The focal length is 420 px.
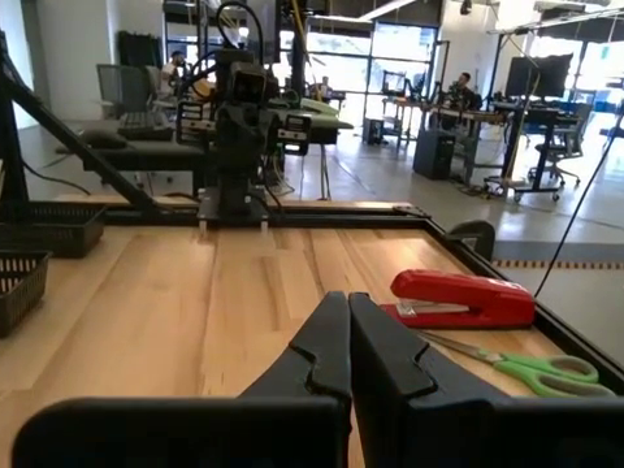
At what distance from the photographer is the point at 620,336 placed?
2.09m

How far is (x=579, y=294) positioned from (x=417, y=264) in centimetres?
235.2

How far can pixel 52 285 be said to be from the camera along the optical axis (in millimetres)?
518

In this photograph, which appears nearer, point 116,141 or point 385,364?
point 385,364

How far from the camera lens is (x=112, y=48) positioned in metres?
4.69

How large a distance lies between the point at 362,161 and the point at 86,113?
3295 mm

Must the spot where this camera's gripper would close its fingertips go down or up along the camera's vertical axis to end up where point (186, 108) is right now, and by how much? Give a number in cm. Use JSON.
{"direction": "up", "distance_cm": 18.5}

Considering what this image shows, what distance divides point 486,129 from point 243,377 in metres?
5.06

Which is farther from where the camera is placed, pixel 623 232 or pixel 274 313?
pixel 623 232

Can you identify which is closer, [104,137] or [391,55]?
[104,137]

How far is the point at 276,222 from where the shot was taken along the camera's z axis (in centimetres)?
77.4

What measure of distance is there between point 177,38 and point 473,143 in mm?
3413

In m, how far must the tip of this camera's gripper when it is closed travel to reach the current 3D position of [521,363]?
0.39

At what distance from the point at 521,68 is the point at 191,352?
14.533 feet

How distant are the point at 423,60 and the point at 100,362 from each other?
532.3 cm

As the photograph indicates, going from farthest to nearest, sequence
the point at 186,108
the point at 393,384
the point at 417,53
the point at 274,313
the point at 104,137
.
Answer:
the point at 417,53
the point at 104,137
the point at 186,108
the point at 274,313
the point at 393,384

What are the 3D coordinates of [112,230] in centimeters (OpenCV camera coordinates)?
(-33.4, -0.6, 70.3)

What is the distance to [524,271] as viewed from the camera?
2658 millimetres

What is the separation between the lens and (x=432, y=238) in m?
0.77

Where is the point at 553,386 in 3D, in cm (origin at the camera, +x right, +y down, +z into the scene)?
(23.0, 14.6, 40.0)

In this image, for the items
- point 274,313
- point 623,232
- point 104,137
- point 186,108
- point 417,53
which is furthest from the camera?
point 417,53

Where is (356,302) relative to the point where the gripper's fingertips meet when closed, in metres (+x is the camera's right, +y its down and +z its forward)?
(0.000, -0.003, -0.010)

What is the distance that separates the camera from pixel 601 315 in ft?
7.48

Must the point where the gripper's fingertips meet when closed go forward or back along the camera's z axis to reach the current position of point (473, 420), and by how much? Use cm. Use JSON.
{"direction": "back", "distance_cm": 6.6}

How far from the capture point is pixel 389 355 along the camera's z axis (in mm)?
72

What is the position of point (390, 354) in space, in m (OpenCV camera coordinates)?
(0.013, 0.020, 0.072)

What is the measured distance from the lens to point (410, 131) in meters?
5.41
